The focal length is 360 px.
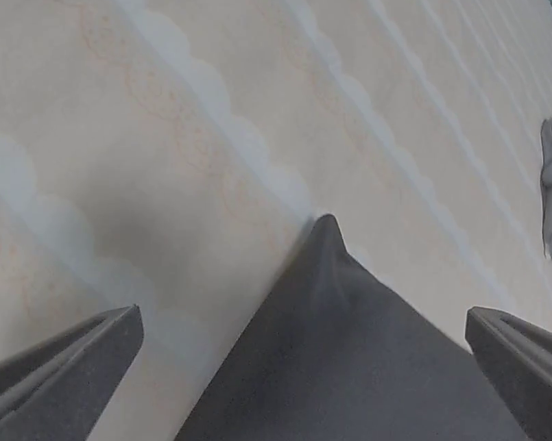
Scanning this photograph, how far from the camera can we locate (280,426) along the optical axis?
0.142 meters

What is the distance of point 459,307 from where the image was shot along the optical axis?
240 mm

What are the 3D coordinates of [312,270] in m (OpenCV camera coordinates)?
(0.016, 0.022, 0.157)

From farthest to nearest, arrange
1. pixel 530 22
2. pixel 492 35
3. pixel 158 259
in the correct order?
pixel 530 22 > pixel 492 35 > pixel 158 259

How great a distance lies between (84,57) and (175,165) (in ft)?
0.172

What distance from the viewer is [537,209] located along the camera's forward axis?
36.2cm

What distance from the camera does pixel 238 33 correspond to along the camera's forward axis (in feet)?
0.486

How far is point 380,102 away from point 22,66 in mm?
184

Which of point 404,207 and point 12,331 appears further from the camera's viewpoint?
point 404,207

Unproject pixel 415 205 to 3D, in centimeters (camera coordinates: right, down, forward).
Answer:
(8.8, -0.7, 21.6)

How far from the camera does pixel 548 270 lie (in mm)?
377

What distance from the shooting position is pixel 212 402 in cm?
13.4

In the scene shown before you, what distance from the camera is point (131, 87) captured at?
122 millimetres

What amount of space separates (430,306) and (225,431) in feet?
0.481

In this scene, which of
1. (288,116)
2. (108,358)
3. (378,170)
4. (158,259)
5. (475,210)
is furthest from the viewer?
(475,210)

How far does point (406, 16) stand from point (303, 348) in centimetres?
24.0

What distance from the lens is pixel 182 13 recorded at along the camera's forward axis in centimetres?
13.3

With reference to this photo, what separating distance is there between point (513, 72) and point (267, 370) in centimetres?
45.6

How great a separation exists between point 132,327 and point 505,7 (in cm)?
61.3

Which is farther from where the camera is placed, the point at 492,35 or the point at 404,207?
the point at 492,35

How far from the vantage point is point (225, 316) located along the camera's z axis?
5.56 inches

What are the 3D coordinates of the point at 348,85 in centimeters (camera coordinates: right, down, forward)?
(4.0, -7.5, 18.7)

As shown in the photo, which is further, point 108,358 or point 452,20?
point 452,20
